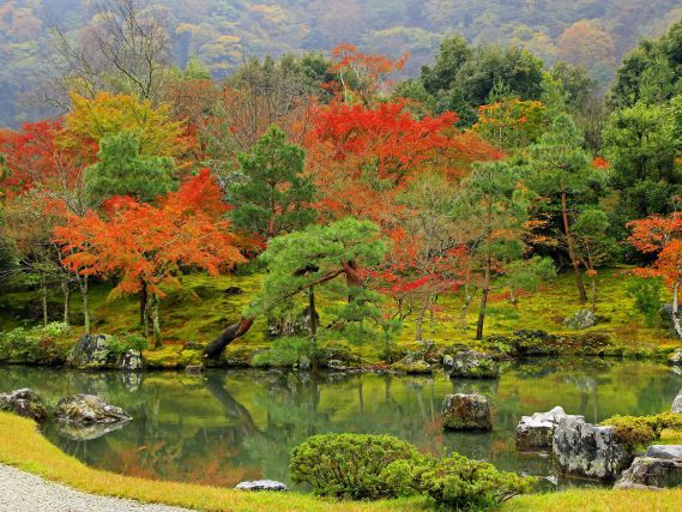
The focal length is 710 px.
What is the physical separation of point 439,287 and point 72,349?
12565mm

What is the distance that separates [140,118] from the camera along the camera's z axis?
102 ft

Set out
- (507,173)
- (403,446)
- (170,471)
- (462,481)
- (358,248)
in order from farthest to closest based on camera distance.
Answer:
(507,173)
(358,248)
(170,471)
(403,446)
(462,481)

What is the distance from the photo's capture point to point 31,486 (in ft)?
29.3

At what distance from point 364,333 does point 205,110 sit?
2668 centimetres

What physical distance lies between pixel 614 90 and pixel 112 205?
34.5 meters

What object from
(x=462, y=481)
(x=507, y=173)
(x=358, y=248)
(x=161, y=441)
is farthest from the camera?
(x=507, y=173)

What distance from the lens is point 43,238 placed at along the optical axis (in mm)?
27560

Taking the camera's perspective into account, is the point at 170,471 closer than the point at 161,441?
Yes

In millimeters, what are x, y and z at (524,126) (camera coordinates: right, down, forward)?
(9828, -6937, 37595)

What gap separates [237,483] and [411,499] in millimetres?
3576

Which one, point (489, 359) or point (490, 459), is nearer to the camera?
point (490, 459)

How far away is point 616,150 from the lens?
32381 millimetres

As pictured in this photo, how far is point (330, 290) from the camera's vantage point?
813 inches

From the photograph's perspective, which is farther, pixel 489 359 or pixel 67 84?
pixel 67 84

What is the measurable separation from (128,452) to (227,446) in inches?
71.4

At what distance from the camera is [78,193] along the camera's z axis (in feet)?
87.8

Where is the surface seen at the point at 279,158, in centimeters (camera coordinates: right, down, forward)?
(-211, -335, 2439)

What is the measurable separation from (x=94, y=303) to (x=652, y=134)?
83.7 ft

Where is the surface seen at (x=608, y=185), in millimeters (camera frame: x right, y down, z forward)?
(12380, -3276, 32419)

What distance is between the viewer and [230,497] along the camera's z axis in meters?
8.50

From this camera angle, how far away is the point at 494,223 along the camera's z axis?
2456 centimetres

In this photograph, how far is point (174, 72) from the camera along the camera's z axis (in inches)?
1898
